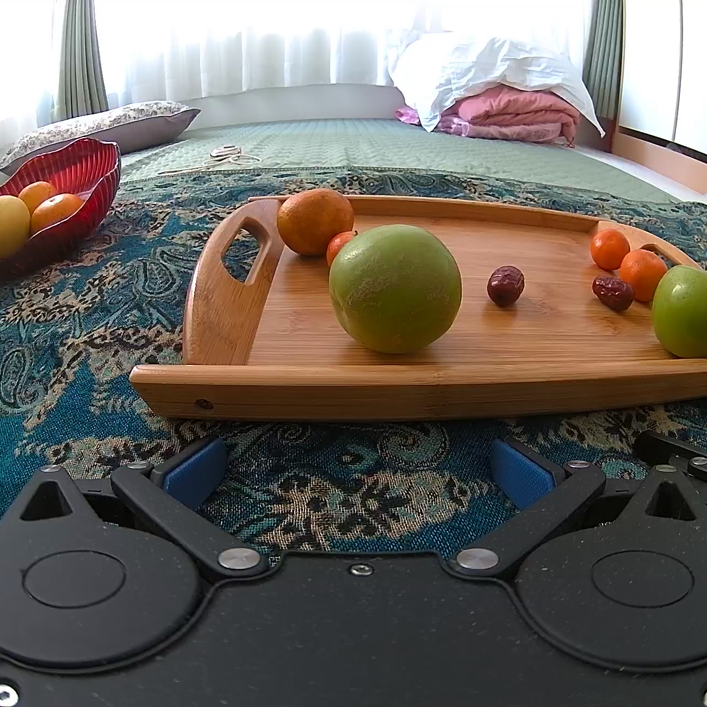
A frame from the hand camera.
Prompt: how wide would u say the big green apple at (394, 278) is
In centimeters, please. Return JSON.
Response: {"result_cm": 5.6}

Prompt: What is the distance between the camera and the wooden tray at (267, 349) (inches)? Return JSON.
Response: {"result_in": 7.5}

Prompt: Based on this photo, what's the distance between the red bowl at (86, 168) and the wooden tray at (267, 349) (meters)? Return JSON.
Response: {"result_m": 0.414}

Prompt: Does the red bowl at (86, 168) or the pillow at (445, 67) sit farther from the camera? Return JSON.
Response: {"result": "pillow"}

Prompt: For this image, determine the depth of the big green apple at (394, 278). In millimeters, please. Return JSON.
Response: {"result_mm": 160}

